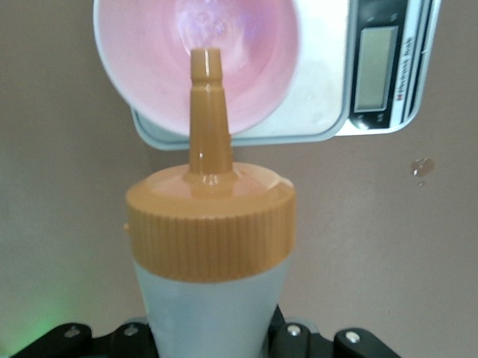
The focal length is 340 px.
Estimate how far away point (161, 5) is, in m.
0.16
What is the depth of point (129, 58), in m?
0.13
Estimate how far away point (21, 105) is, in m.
0.26
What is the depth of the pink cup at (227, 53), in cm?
14.7
